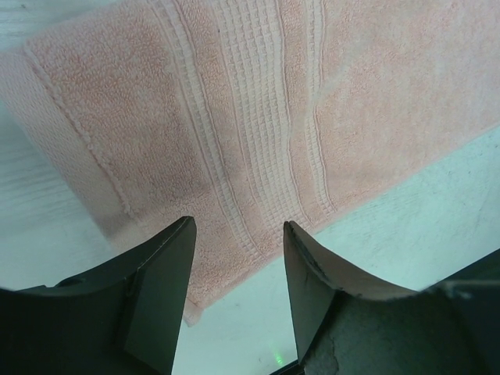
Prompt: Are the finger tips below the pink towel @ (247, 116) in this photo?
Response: yes

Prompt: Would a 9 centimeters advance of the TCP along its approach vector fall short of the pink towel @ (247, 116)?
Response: no

